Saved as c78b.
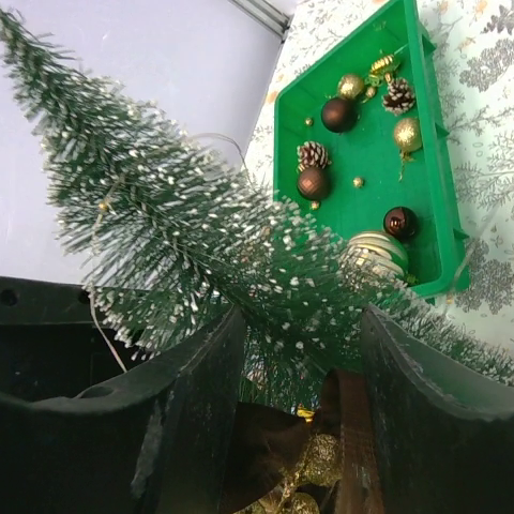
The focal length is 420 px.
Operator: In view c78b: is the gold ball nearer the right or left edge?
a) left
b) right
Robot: b
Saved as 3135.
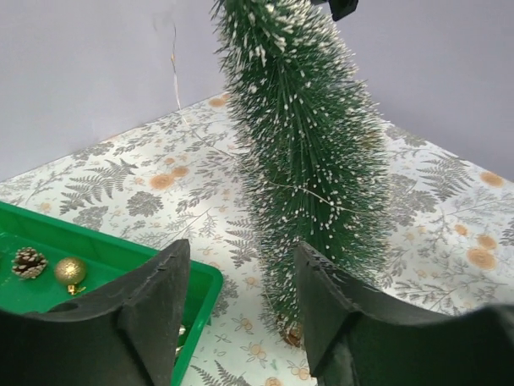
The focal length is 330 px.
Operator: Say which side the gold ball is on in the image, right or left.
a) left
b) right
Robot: a
